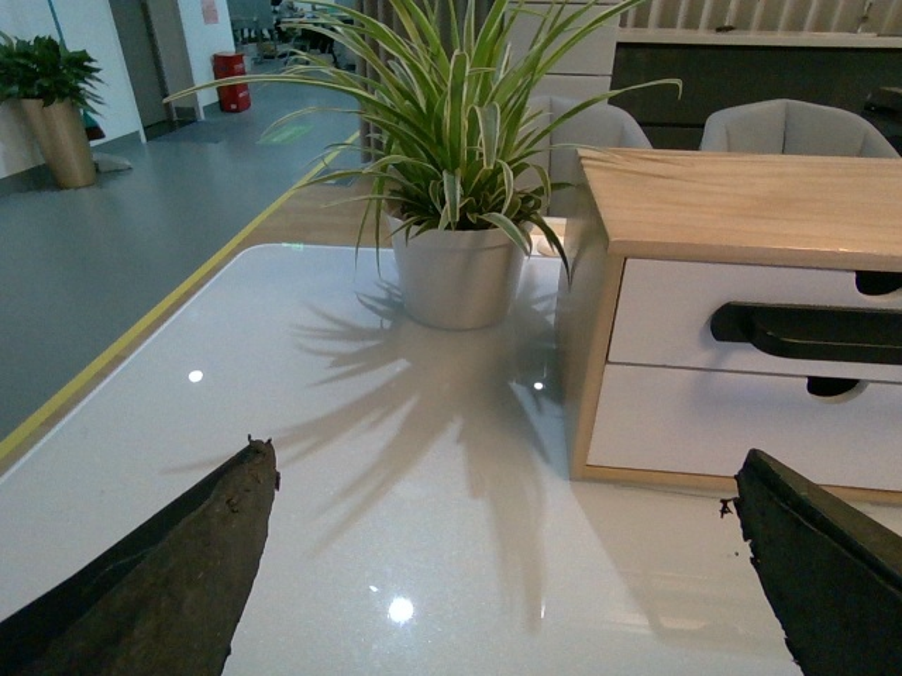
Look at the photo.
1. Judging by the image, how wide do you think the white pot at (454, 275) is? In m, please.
0.139 meters
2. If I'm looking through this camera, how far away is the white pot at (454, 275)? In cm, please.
60.4 centimeters
